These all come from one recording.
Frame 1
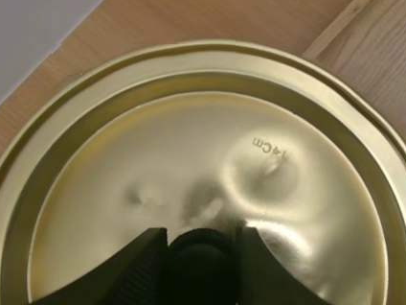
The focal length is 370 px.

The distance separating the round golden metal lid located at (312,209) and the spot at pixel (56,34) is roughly twenty-four centimetres.
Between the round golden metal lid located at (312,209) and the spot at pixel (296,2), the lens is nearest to the round golden metal lid located at (312,209).
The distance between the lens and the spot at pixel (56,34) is twenty-nine centimetres.
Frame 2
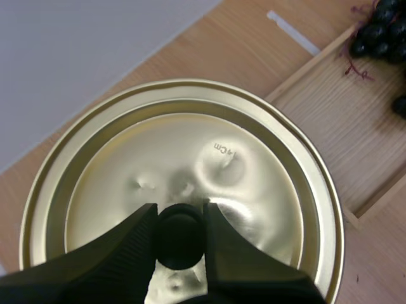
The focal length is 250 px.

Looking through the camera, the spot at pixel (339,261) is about thirteen centimetres away.
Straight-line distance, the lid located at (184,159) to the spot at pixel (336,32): twenty-eight centimetres.
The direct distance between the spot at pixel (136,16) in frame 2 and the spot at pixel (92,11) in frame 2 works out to seven centimetres.
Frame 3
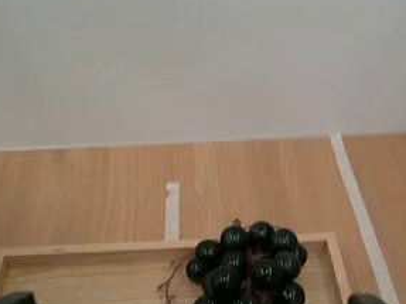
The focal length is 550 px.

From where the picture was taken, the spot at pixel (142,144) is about fifty-six centimetres away.
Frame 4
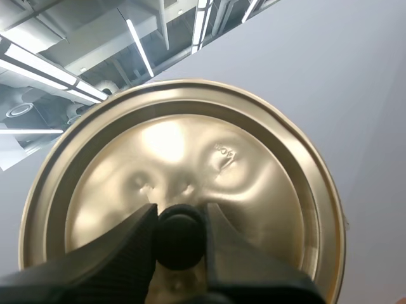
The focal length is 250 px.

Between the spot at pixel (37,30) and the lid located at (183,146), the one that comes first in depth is the lid located at (183,146).
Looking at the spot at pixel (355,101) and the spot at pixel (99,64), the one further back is the spot at pixel (99,64).
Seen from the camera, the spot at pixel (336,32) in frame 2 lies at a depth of thirty-one centimetres.
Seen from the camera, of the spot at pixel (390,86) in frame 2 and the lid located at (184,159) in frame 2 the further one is the spot at pixel (390,86) in frame 2.
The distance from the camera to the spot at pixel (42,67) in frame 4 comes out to one hundred seventy-two centimetres.
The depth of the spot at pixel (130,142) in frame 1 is fifteen centimetres.
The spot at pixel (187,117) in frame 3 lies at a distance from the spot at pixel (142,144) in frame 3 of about six centimetres.
